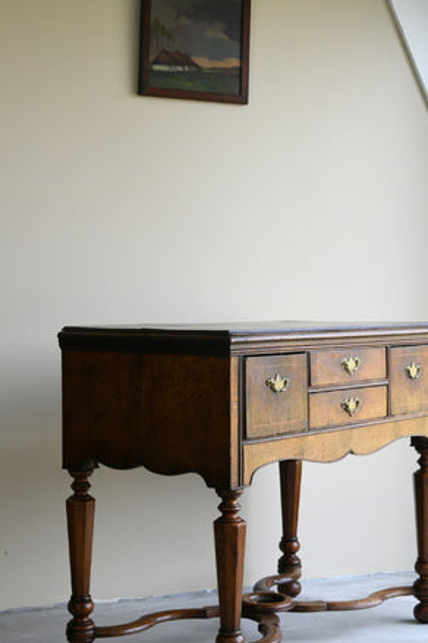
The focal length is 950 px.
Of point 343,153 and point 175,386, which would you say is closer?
point 175,386

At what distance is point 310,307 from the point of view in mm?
3720

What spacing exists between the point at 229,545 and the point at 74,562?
0.59m

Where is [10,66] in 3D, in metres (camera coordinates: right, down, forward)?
(-0.70, -0.88, 3.30)

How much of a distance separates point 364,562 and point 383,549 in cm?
10

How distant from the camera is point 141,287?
11.4ft

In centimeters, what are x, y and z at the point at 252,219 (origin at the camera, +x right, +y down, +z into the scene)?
(15, -39, 364)

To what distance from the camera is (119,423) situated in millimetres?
2619

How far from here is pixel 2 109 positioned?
3.29m

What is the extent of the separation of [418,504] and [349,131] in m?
1.51

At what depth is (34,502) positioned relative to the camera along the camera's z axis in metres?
3.33

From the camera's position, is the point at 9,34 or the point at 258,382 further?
the point at 9,34

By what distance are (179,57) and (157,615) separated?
1.95 metres

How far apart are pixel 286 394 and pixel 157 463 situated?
0.39m

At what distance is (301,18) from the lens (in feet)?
12.2

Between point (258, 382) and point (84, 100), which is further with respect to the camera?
point (84, 100)

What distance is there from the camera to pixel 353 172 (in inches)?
150

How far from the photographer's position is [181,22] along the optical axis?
3483 mm

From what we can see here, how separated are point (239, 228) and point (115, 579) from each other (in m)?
1.36

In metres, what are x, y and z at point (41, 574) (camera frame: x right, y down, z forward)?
(-0.60, 0.88, 3.33)

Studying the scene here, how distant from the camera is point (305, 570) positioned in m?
3.69
